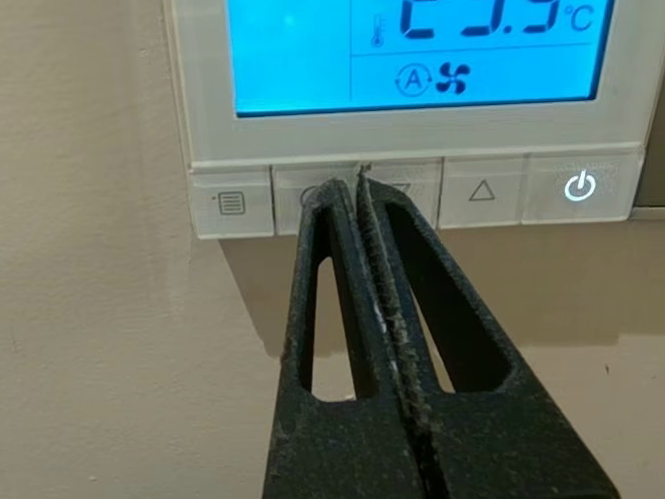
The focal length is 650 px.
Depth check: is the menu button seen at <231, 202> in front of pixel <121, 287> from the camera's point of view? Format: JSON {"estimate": true}
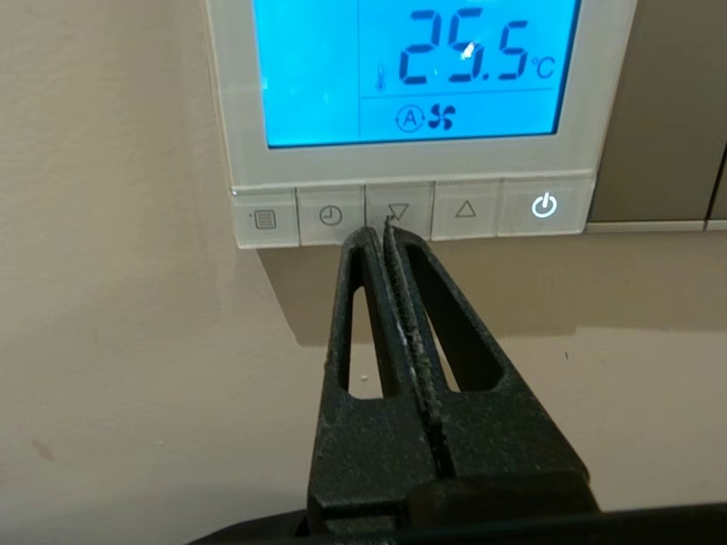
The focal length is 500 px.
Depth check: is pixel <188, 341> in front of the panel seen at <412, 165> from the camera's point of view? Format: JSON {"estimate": false}
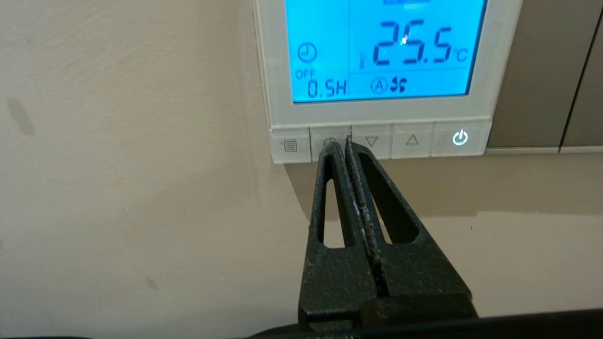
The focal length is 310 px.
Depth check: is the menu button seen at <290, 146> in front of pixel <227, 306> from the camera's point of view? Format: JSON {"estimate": true}
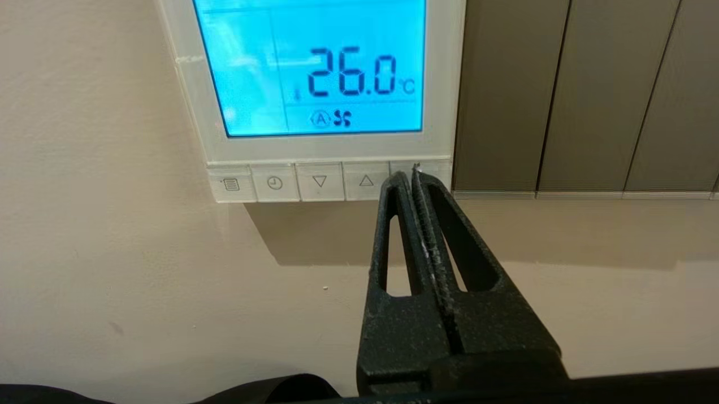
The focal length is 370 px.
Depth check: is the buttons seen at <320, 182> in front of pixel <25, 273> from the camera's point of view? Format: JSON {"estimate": true}
